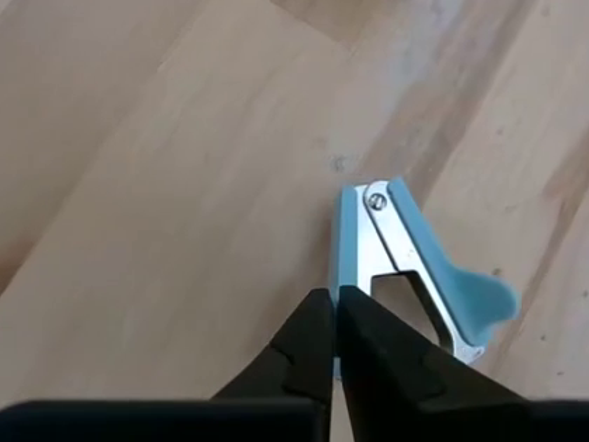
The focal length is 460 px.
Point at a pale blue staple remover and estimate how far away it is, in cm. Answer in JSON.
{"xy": [420, 272], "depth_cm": 12.6}
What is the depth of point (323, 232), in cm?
13.9
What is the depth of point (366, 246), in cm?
12.5
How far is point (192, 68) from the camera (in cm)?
13.8
